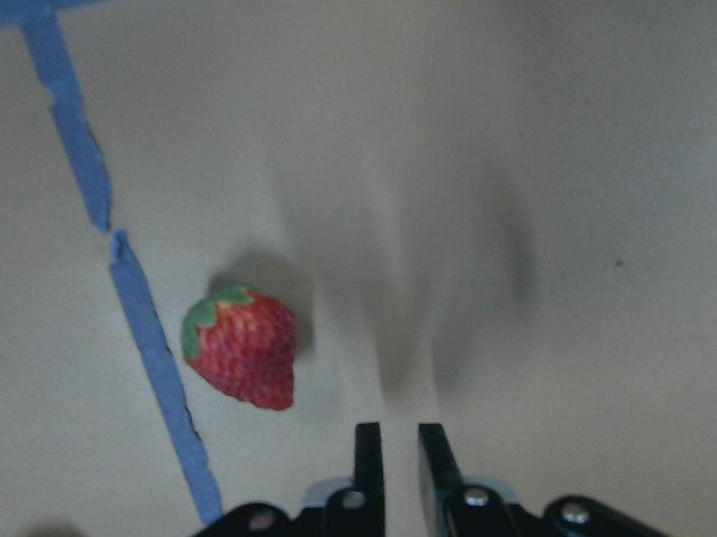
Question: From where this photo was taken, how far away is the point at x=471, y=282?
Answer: 6.6 inches.

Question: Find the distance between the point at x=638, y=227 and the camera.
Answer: 6.5 inches.

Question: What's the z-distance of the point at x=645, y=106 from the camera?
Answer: I'd estimate 6.1 inches.

